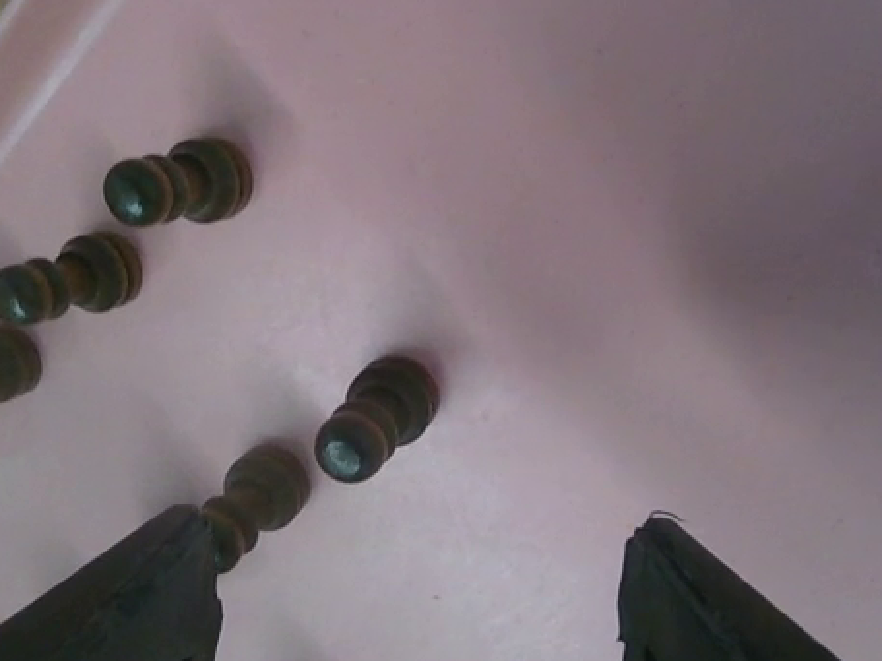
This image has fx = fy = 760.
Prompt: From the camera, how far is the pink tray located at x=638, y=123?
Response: 11.9 centimeters

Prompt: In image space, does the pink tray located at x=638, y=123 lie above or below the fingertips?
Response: Above

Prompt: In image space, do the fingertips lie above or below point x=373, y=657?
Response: Above

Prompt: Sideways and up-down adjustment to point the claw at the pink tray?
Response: Right 3.3 centimeters / up 4.3 centimeters

